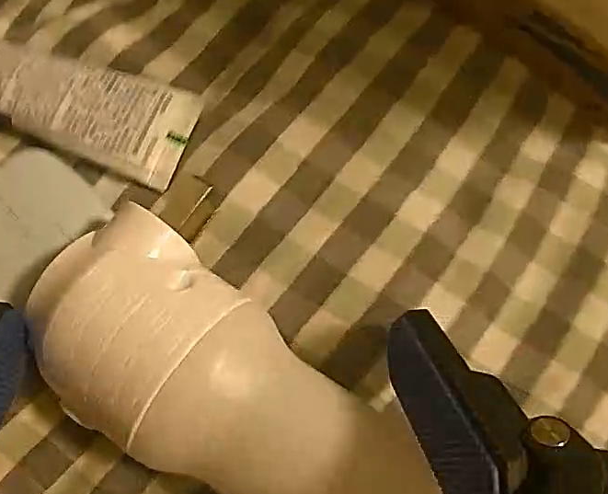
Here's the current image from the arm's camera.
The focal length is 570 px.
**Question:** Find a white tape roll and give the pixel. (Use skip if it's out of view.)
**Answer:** skip

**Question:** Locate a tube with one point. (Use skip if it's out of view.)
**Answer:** column 63, row 97

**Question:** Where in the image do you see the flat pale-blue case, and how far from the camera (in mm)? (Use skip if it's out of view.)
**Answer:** column 17, row 225, 128 mm

